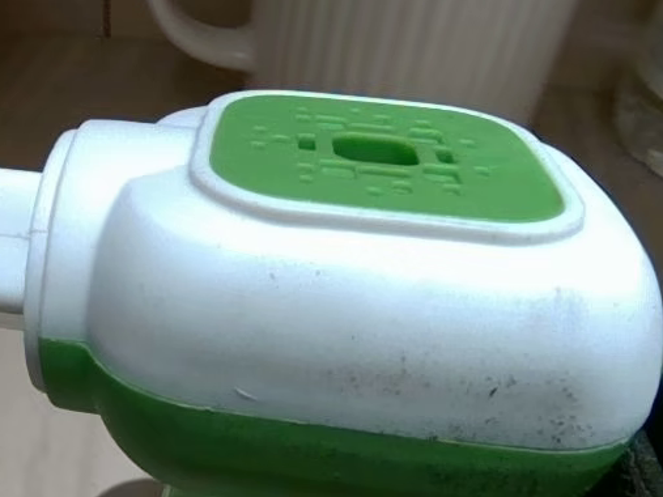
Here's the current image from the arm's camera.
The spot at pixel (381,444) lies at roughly 2.6 inches from the camera.
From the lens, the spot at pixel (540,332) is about 2.6 inches away.
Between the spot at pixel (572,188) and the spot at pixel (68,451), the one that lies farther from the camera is the spot at pixel (68,451).
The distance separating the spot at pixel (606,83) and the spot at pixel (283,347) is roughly 11.9 inches.
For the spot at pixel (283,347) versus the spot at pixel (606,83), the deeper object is the spot at pixel (606,83).
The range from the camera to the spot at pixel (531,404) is 2.6 inches.
